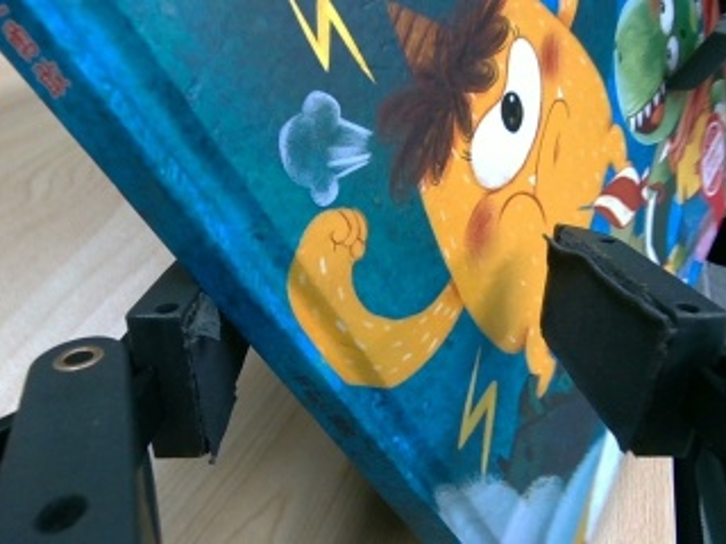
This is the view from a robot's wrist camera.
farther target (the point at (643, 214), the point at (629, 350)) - the point at (643, 214)
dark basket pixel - not visible
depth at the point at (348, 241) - 7.8cm
